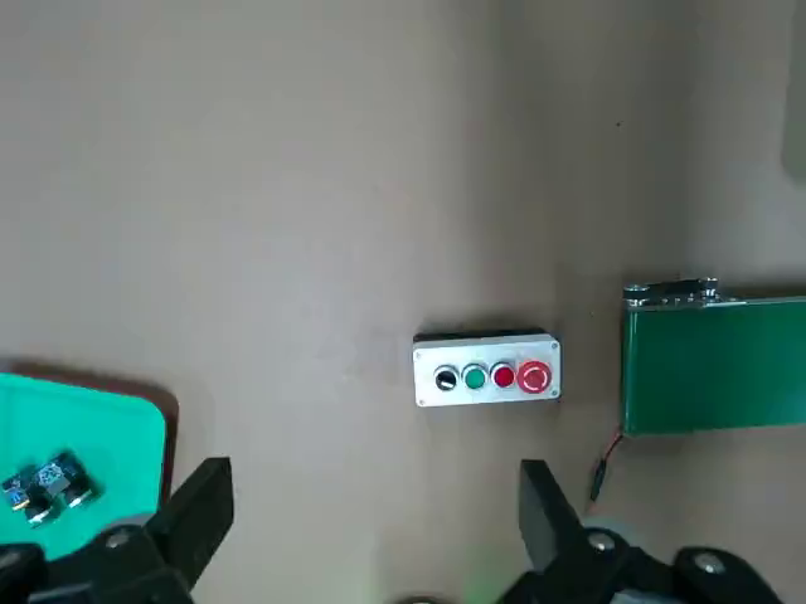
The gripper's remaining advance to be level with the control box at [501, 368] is 40.0 centimeters.
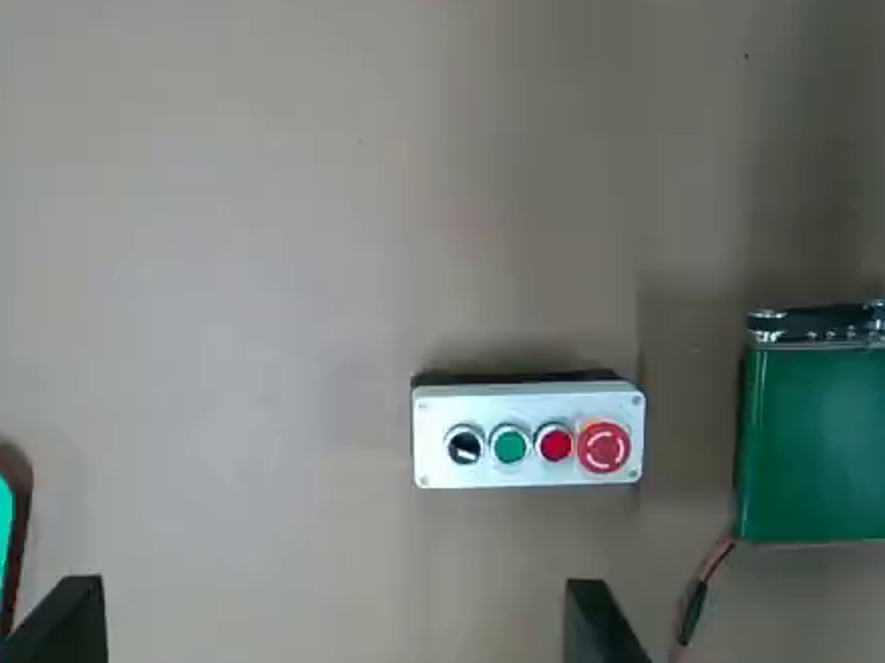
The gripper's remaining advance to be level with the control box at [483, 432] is 41.5 centimeters.
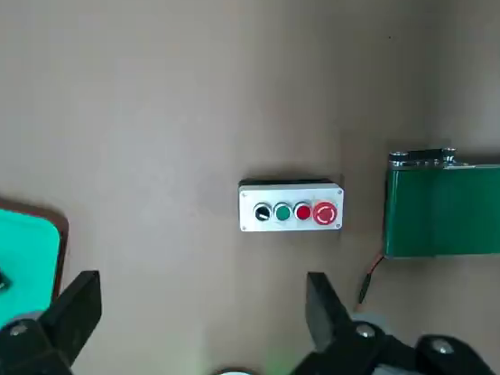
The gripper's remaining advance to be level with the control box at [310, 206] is 40.9 centimeters.
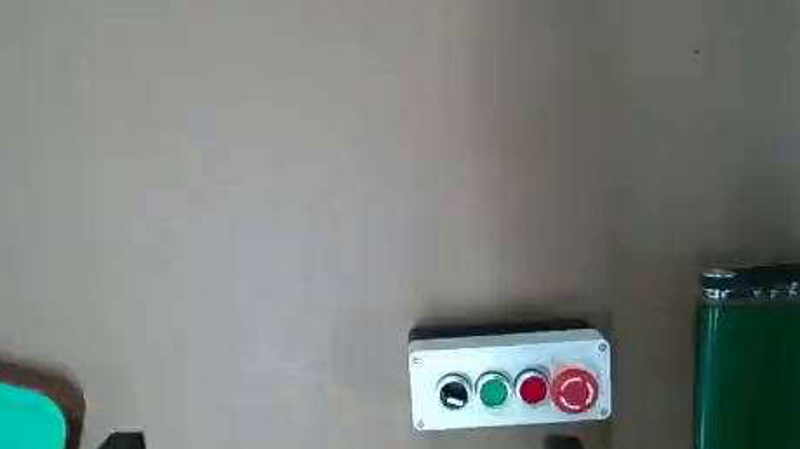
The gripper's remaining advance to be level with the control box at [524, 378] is 39.5 centimeters.
